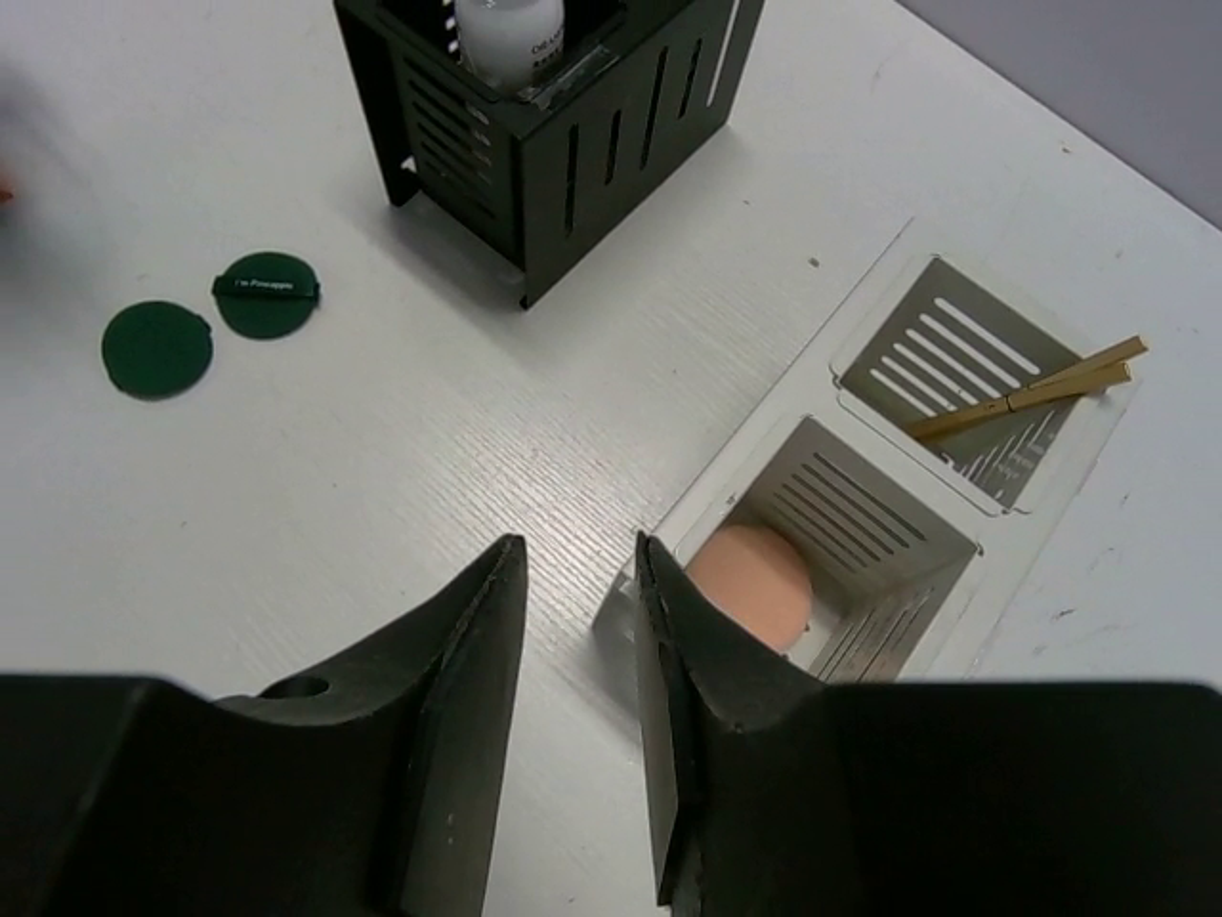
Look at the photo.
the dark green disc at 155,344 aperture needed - 54 millimeters
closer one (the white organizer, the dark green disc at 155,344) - the white organizer
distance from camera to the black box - 326 millimeters
